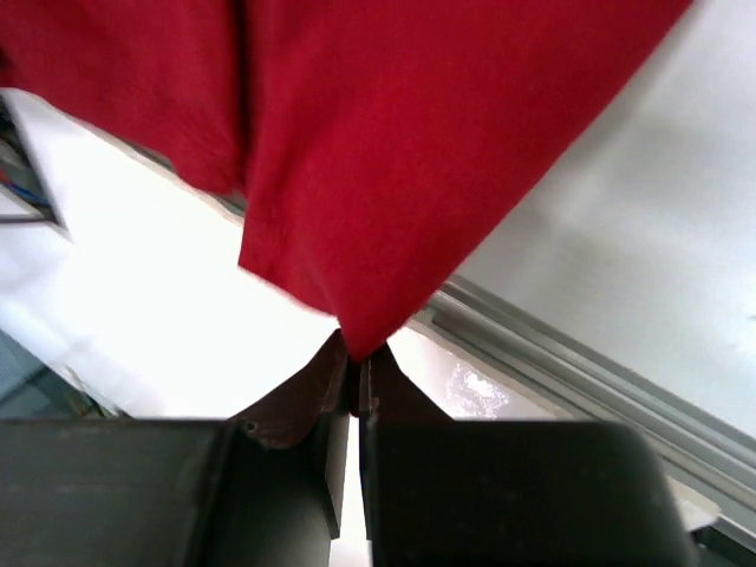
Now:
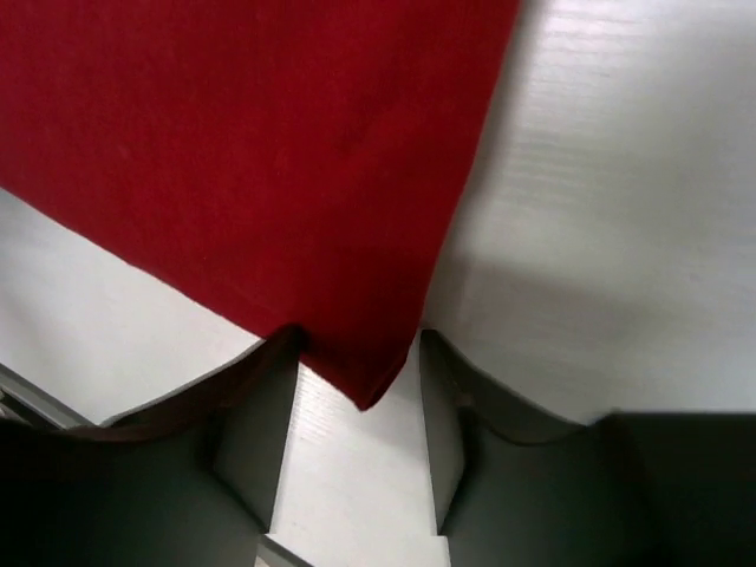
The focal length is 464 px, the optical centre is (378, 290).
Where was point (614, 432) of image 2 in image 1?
on the gripper
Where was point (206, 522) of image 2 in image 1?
on the gripper
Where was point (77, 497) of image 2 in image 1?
on the gripper
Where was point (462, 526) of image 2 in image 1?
on the gripper
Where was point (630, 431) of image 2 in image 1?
on the gripper
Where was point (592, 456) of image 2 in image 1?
on the gripper
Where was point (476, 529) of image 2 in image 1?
on the gripper
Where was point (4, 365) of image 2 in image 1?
out of view
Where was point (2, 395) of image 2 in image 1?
out of view
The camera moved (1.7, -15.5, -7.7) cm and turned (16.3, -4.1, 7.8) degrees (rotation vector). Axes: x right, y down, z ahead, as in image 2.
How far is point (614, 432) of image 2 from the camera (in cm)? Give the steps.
Same point in image 1: it moves with the camera, so can't triangulate
Depth by eye ≈ 3.6 cm
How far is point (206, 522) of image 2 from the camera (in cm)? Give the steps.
Same point in image 1: it moves with the camera, so can't triangulate
Depth by eye ≈ 7.2 cm
